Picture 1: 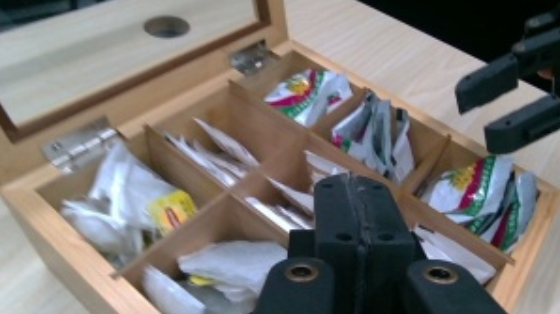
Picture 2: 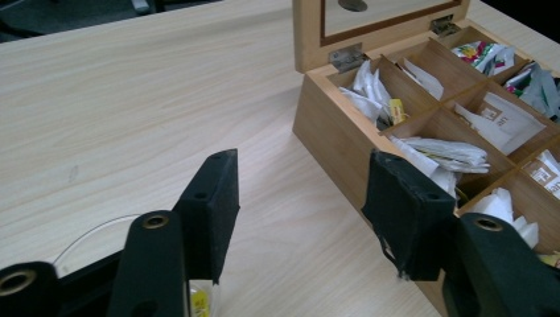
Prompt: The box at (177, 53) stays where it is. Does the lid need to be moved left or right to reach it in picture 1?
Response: right

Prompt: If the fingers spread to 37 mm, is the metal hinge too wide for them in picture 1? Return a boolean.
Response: false

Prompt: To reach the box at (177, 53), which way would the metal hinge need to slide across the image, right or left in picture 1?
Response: right

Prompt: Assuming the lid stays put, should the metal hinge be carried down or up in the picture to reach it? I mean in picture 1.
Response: up

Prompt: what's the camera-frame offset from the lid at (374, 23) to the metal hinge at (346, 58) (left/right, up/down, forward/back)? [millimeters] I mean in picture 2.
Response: left: 27 / down: 35 / back: 8

